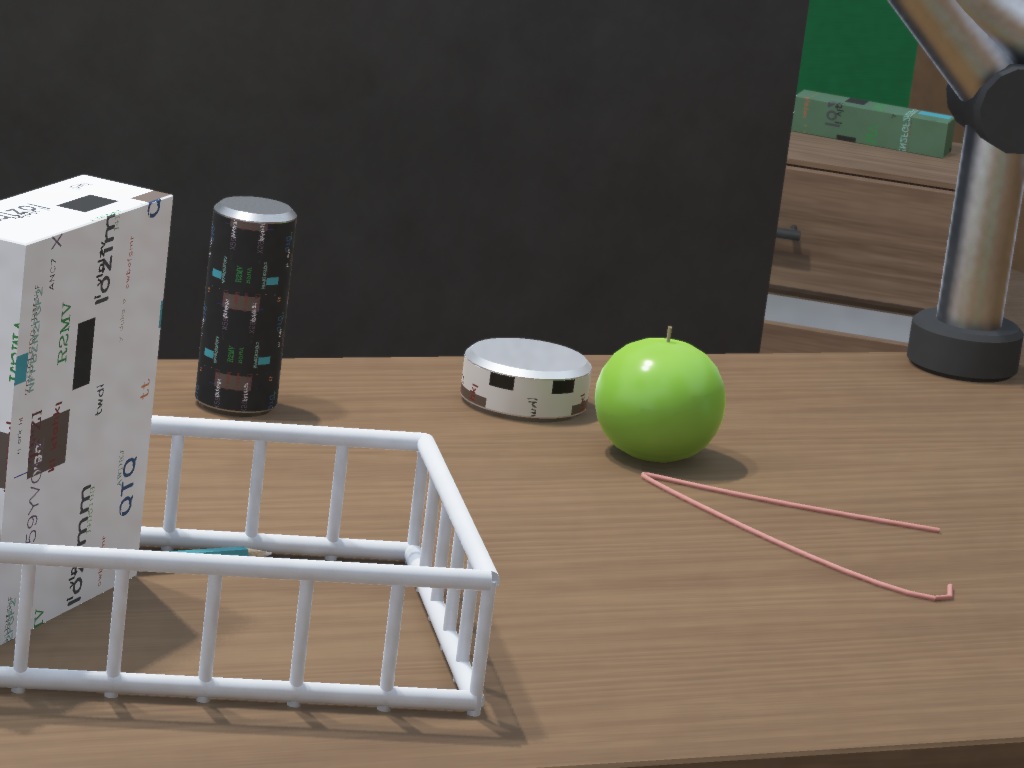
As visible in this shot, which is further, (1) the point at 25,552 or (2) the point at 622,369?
(2) the point at 622,369

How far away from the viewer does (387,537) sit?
2.216 meters

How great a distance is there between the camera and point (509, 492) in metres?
2.327

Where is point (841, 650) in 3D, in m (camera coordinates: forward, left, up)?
(2.119, -0.185, -0.150)

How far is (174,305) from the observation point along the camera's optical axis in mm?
2907

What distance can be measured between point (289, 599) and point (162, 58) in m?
0.845

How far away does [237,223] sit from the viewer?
2375 millimetres

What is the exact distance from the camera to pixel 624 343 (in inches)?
121.54

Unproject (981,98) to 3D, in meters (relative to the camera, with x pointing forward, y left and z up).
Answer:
(2.652, -0.330, 0.201)

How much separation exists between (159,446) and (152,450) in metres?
0.010

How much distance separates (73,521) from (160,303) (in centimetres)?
13.0

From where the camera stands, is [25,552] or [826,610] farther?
[826,610]

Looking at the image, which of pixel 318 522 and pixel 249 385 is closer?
pixel 318 522

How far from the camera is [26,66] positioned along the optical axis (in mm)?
2798

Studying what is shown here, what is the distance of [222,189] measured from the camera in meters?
2.895

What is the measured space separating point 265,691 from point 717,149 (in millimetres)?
1228

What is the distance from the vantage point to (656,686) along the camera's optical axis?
6.654 ft

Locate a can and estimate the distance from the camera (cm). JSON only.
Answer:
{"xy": [526, 380], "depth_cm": 246.7}
